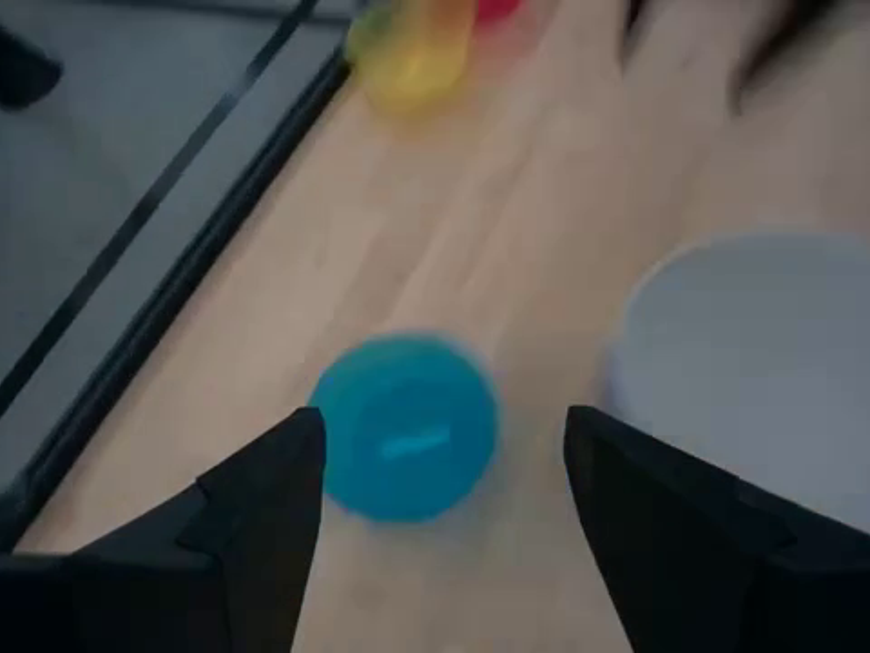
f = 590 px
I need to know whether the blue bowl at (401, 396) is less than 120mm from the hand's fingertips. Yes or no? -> no
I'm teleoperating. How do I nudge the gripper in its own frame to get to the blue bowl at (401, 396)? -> 7mm left, 122mm down, 265mm forward
